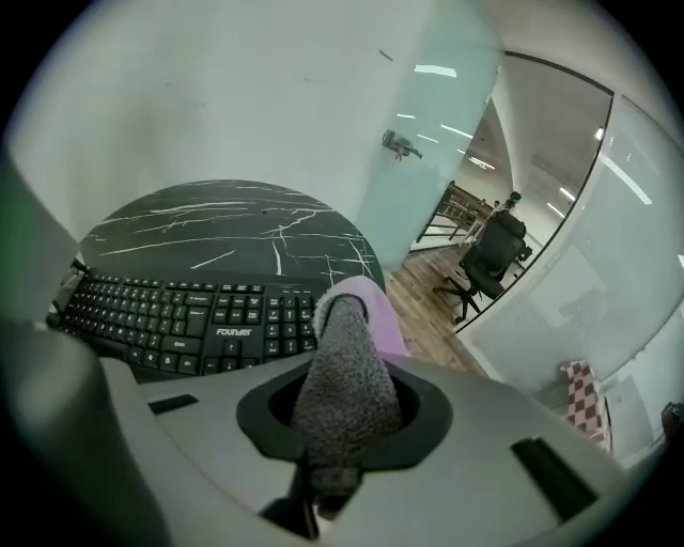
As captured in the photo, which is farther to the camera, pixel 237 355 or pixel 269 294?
pixel 269 294

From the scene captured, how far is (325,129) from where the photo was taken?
53.6 centimetres

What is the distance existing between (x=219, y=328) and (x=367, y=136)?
891 mm

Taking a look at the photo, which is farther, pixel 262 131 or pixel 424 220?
pixel 424 220

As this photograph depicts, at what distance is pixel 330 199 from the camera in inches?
31.36

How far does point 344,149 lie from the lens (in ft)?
2.084

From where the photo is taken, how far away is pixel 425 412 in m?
0.041

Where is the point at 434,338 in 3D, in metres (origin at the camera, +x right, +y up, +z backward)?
(0.727, -0.535, -1.165)

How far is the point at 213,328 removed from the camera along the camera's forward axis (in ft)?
0.471

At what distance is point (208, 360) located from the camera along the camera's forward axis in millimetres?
120

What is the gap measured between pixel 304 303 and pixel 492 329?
5.017 feet

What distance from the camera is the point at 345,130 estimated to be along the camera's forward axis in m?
0.573

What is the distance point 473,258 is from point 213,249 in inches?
78.45

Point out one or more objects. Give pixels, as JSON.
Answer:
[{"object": "keyboard", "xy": [181, 315]}, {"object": "cloth", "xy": [346, 343]}]

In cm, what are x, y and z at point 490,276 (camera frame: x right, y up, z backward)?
(154.6, -4.1, -138.6)

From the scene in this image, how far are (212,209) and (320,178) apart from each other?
1.651 feet

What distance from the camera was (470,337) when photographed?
1149 mm

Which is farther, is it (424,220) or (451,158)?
(424,220)
